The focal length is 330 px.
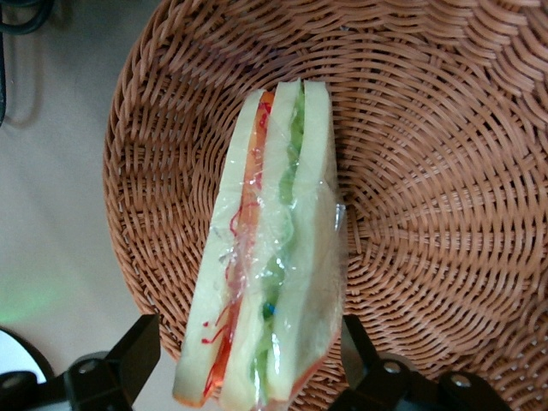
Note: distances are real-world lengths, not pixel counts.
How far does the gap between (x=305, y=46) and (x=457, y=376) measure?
0.555 feet

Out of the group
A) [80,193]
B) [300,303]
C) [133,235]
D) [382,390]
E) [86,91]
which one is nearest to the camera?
[382,390]

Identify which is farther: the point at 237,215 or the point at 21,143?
the point at 21,143

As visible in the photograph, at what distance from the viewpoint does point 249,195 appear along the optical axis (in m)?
0.139

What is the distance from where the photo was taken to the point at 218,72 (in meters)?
0.199

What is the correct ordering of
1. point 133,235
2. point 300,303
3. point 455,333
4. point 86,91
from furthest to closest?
1. point 86,91
2. point 133,235
3. point 455,333
4. point 300,303

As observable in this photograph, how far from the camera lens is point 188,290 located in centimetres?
24.5

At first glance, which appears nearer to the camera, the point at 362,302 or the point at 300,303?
the point at 300,303

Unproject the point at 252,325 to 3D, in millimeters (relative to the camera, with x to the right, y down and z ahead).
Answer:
(-8, 40, 115)

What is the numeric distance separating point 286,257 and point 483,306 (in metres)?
0.131

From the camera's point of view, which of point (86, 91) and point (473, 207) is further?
point (86, 91)

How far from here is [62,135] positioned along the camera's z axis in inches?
11.51

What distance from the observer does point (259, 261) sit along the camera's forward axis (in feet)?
0.410

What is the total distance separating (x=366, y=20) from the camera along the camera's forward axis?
0.168m

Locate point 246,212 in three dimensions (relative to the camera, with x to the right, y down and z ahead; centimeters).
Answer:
(-1.2, 0.1, 13.6)

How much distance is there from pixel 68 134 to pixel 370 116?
0.847ft

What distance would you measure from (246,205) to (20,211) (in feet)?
1.100

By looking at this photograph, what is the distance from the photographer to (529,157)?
0.515ft

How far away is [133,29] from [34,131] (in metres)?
0.152

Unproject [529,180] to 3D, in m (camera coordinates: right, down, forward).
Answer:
(0.122, -0.014, 0.159)

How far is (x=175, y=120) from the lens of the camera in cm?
21.2

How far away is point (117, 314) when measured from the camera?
1.106 ft

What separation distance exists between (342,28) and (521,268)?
0.156 m
